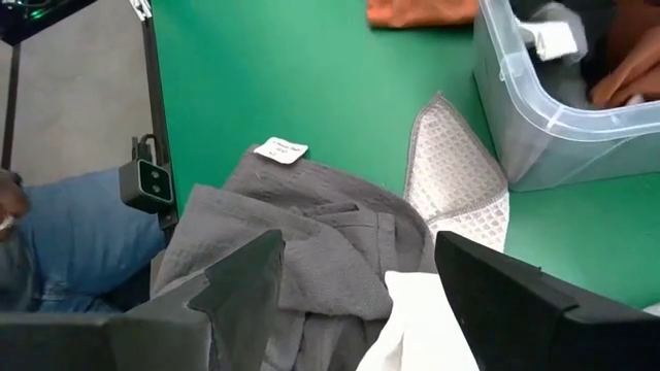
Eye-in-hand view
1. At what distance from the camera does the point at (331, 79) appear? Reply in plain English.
The depth is 385 millimetres.
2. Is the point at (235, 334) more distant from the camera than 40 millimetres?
yes
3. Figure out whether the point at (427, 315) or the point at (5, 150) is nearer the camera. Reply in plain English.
It's the point at (427, 315).
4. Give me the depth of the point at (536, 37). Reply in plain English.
Estimated at 220 millimetres.
